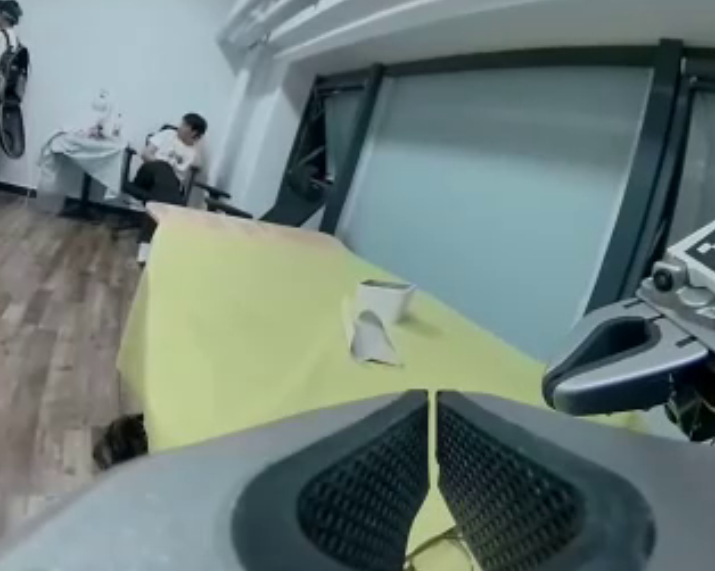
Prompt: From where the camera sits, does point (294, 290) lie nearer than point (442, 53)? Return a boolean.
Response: true

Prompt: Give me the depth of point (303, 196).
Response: about 2.08 meters

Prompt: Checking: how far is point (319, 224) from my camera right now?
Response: about 2.33 meters

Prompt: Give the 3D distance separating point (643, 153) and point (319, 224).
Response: about 1.92 meters

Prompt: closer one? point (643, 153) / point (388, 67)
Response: point (643, 153)

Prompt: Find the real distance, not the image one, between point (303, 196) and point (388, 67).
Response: about 1.01 meters

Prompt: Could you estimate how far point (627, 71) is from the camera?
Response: about 0.86 meters

